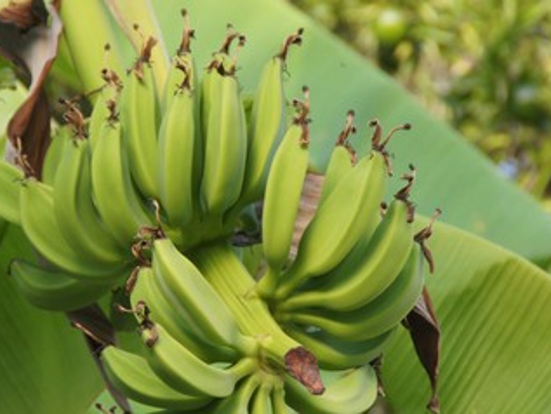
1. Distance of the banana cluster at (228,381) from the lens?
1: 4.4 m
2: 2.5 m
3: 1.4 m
3: 1.4 m
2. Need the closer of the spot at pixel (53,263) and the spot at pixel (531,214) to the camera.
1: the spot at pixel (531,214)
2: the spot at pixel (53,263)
2: the spot at pixel (53,263)
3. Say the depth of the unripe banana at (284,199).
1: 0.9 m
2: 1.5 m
2: 1.5 m
